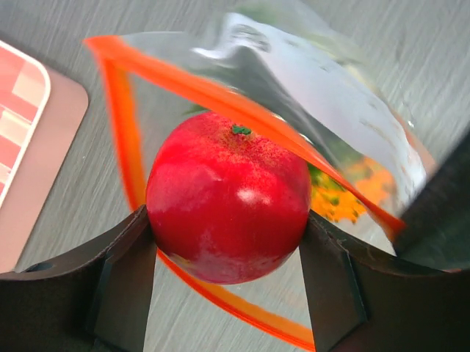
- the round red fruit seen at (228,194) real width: 6.9 centimetres
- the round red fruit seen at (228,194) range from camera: 10.4 centimetres
